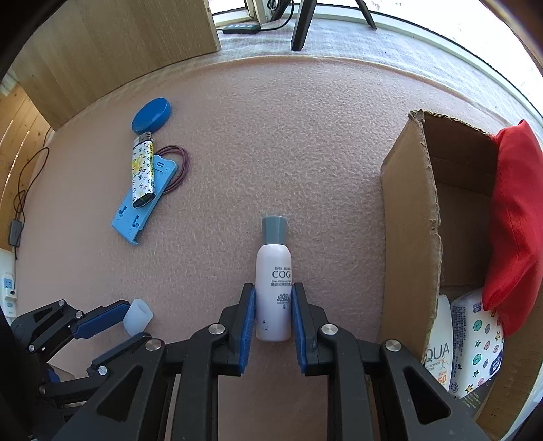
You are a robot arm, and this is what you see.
Which one is more distant from the lens: point x=204, y=198 or point x=338, y=316?
Point x=204, y=198
How far from the camera would you say point x=202, y=338 is? Measure in mm. A rough figure will do. Say it as you would aloud.
Seventy-two millimetres
does point x=345, y=149 sit closer to the lens than point x=445, y=310 does
(yes/no)
No
In this picture, how far from the camera is point x=267, y=235? Measure in mm. A rough figure will do. Say it as you would aloud.
One hundred twenty-eight millimetres
